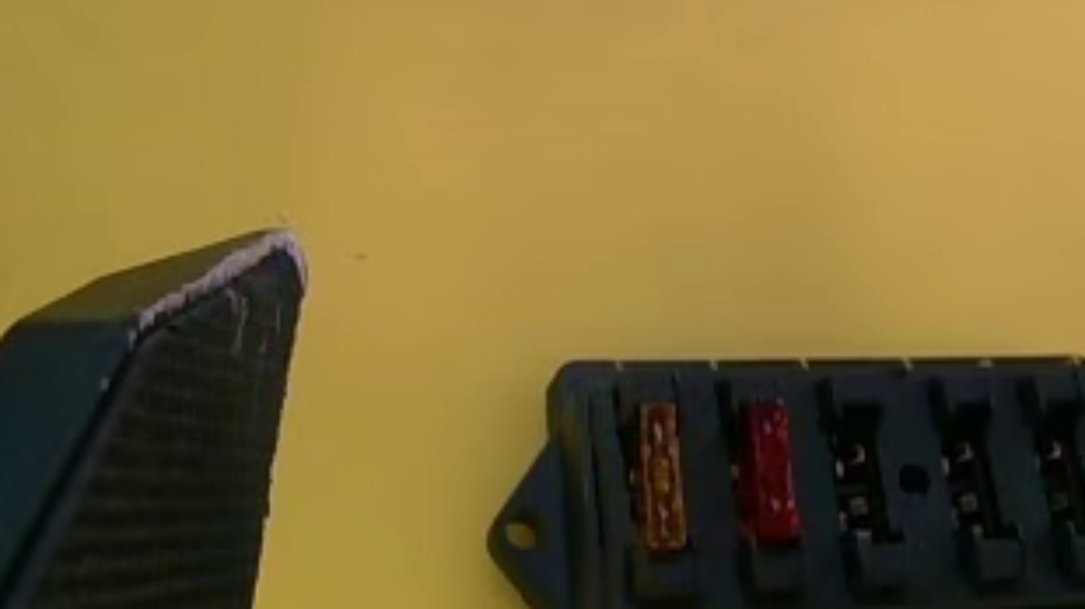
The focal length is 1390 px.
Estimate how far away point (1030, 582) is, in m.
0.185
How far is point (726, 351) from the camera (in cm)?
21.8
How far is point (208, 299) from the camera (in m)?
0.085
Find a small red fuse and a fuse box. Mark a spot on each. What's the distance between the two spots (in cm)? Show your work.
Small red fuse: pixel (659, 418), depth ≈ 18.3 cm
Fuse box: pixel (729, 533), depth ≈ 18.0 cm
Difference across the image ≈ 1.7 cm
Depth difference = 18.3 - 18.0 = 0.3 cm
Total distance = √(difference across the image² + depth difference²) = √(1.7² + 0.3²) = 1.7 cm
